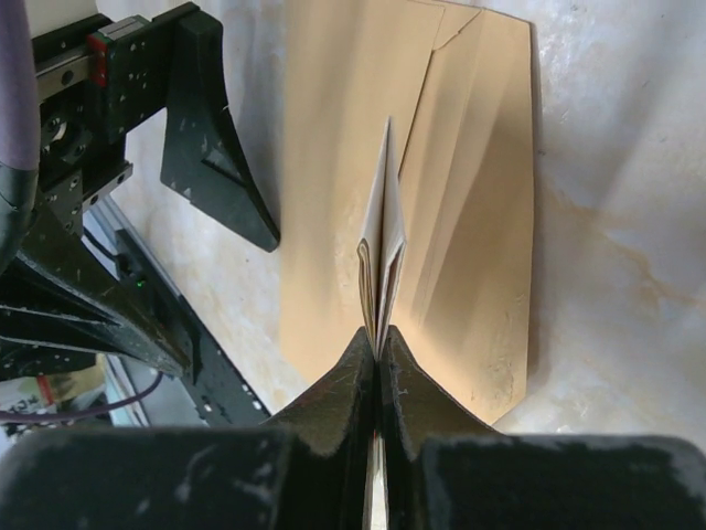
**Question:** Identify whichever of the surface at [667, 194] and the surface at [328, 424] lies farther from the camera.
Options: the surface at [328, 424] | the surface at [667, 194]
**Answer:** the surface at [667, 194]

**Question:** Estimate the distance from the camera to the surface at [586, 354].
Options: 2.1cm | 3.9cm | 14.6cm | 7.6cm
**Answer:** 14.6cm

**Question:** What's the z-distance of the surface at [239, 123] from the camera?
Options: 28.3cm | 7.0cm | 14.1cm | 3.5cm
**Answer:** 28.3cm

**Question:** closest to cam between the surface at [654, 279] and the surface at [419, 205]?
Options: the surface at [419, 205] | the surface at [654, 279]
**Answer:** the surface at [654, 279]

